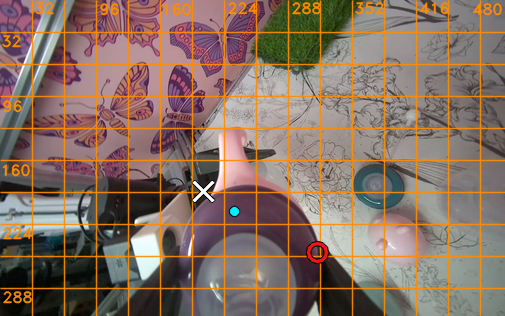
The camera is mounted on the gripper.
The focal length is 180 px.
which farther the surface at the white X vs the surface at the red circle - The surface at the white X
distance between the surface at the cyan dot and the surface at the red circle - 5 cm
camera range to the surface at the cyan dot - 7 cm
